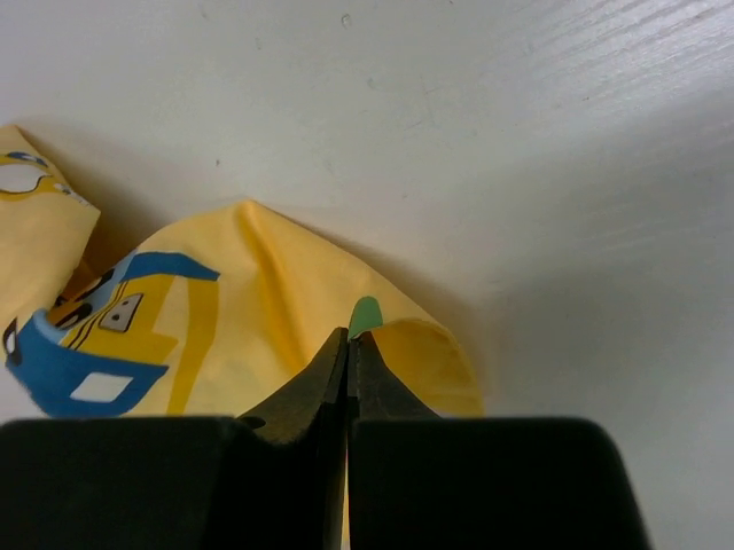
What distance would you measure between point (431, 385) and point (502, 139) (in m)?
0.08

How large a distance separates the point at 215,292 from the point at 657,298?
15.2cm

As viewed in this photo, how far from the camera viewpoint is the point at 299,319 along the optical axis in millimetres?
177

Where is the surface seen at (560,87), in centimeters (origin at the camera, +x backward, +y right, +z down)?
(-11.6, 4.9, -4.9)

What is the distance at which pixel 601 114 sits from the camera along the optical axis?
0.372 ft

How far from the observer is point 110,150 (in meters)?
0.24

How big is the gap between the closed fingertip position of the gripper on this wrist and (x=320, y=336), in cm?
2.7

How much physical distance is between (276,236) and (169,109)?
86 mm

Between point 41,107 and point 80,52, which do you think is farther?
point 41,107

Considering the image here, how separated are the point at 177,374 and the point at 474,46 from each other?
0.490ft

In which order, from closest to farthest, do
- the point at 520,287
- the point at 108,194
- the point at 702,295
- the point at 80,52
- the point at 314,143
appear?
1. the point at 702,295
2. the point at 520,287
3. the point at 314,143
4. the point at 80,52
5. the point at 108,194

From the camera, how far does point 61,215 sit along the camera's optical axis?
0.19 meters

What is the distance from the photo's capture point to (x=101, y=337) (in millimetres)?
164

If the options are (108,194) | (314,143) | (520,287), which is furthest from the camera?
(108,194)

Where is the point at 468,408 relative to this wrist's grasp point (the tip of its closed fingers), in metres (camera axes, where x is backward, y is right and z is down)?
(-0.006, 0.039, 0.025)

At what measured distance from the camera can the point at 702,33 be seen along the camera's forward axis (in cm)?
9.8

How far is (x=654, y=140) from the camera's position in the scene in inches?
4.28

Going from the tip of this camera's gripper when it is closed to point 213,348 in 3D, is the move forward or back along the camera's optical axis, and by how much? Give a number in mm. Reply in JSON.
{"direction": "forward", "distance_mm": 27}

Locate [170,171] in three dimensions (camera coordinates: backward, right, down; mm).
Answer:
(-219, -97, -52)

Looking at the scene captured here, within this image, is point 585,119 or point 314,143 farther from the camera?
point 314,143

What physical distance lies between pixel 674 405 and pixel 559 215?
0.203 ft

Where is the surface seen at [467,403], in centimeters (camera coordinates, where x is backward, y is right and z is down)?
(-15.5, 3.4, 4.3)

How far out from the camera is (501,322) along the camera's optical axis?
0.480 feet

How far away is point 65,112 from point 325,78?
0.635ft

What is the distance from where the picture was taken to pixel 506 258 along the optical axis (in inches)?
5.47

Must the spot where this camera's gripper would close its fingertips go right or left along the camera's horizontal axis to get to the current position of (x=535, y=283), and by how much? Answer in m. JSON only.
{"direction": "right", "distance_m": 0.055}

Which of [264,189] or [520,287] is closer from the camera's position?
[520,287]
